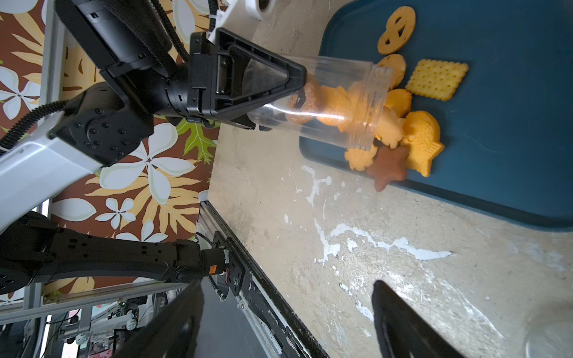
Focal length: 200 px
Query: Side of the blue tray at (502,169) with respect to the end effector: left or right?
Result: Pretty sure it's right.
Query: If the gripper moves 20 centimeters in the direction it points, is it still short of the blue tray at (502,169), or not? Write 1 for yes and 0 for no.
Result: 0
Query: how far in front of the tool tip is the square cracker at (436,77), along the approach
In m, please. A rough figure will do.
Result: Close to 0.16 meters.
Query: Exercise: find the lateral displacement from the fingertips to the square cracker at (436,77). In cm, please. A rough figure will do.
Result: I'd say 15 centimeters to the right.
